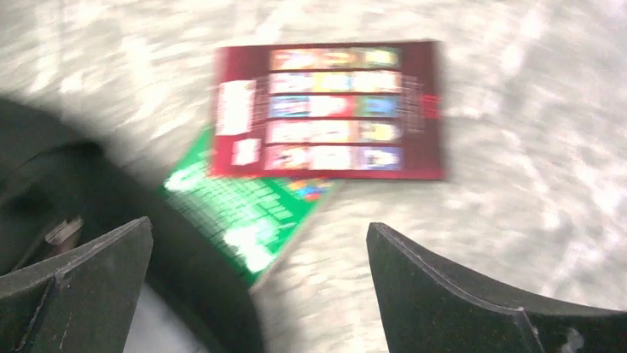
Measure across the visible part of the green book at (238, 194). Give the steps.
Actual span ~ 12.9 cm
Edge pixels: (185, 153), (295, 238)
Span in the image = sqrt((295 - 185)**2 + (238 - 153)**2) = 139 px
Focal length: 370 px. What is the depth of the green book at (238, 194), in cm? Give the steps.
Distance from the camera = focal length * actual span / span in the image = 370 * 12.9 / 139 = 34.3 cm
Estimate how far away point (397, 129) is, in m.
0.310
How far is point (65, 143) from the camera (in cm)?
31.8
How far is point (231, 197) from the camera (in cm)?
32.8
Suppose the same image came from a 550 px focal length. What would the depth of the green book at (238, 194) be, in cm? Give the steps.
Distance from the camera = focal length * actual span / span in the image = 550 * 12.9 / 139 = 51.0 cm
